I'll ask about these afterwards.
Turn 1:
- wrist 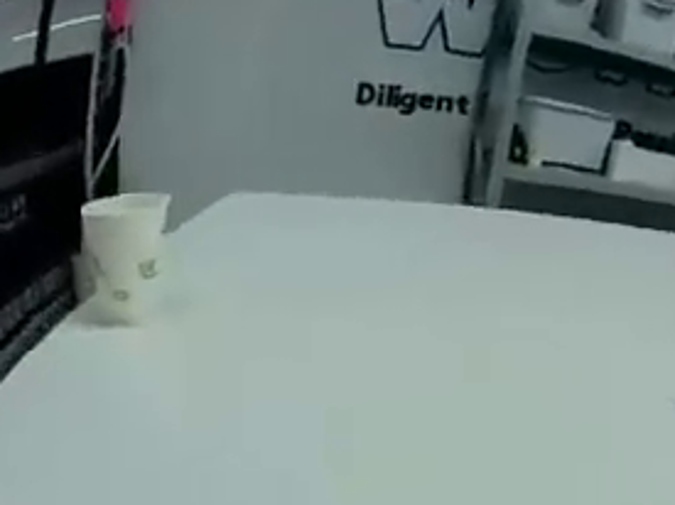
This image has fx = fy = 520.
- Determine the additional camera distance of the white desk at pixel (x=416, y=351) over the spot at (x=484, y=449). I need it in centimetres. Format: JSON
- {"value_cm": 10.5}
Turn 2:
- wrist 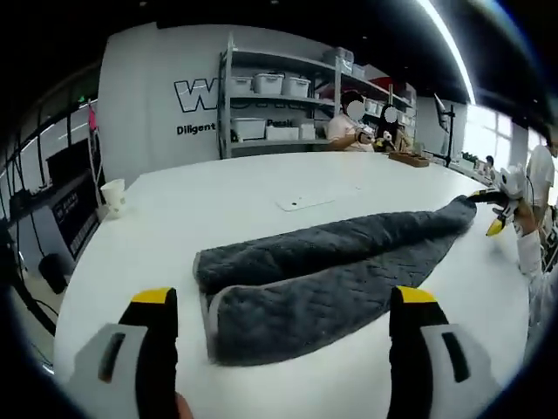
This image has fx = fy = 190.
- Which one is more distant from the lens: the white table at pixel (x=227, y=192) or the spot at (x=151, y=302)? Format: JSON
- {"value": "white table at pixel (x=227, y=192)"}
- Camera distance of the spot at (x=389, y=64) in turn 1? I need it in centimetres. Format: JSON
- {"value_cm": 236.4}
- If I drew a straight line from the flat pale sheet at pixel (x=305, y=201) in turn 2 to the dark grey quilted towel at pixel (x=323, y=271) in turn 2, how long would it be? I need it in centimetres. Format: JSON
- {"value_cm": 23.6}
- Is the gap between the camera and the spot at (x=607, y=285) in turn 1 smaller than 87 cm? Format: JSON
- {"value": true}
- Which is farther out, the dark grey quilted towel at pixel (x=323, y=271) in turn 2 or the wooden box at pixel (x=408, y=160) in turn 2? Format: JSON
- {"value": "wooden box"}
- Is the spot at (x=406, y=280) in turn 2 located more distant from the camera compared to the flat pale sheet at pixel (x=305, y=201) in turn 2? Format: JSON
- {"value": false}
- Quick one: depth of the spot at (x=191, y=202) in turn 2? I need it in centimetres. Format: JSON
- {"value_cm": 41.6}
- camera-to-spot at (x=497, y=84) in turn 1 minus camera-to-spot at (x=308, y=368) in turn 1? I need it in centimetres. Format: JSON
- {"value_cm": 196.9}
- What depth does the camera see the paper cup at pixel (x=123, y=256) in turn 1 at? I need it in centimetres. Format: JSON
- {"value_cm": 36.1}
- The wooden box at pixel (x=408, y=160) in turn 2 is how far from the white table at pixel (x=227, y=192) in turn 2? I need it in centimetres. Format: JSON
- {"value_cm": 119.9}
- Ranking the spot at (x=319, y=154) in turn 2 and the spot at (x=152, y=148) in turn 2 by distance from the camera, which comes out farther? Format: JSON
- {"value": "spot at (x=152, y=148) in turn 2"}
